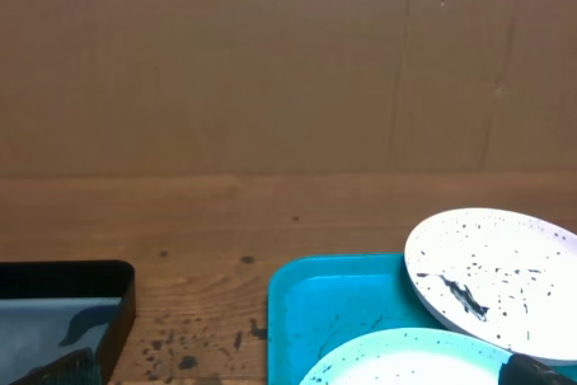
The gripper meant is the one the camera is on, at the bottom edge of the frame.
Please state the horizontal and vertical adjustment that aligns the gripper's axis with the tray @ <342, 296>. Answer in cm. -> 3.8 centimetres to the right / 14.4 centimetres down
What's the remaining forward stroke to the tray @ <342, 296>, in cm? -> 23.1 centimetres
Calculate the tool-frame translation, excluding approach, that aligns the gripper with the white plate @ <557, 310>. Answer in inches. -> 8.4 inches to the right / 5.5 inches down
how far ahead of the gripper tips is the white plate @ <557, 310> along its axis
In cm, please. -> 20.4 centimetres
